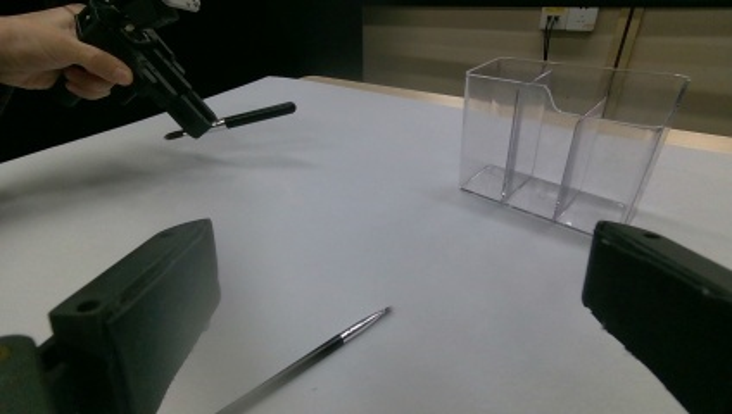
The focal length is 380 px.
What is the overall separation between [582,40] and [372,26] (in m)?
0.889

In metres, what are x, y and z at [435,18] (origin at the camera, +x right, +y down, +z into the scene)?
(0.296, -0.783, 1.541)

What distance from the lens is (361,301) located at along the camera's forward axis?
23.2 centimetres

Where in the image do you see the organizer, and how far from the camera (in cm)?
(570,137), 24.2 cm

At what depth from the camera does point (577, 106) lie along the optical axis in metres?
0.286

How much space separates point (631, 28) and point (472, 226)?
133.7 cm

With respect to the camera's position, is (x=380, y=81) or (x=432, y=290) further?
(x=380, y=81)

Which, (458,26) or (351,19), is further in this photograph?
(458,26)

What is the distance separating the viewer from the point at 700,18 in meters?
1.102

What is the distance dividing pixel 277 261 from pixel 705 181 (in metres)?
0.357

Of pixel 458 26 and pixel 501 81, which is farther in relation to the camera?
pixel 458 26

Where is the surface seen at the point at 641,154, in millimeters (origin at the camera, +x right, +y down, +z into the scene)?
(164, -31, 220)

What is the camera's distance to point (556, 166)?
0.846 ft

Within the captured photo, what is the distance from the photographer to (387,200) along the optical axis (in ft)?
1.061

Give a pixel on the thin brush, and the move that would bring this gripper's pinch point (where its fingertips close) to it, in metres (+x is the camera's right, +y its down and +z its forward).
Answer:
(302, 363), offset (-0.041, 0.074, 0.085)

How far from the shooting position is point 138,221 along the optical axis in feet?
1.062

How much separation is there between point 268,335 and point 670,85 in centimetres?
29.5

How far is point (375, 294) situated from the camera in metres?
0.236

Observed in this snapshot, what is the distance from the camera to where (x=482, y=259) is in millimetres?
255
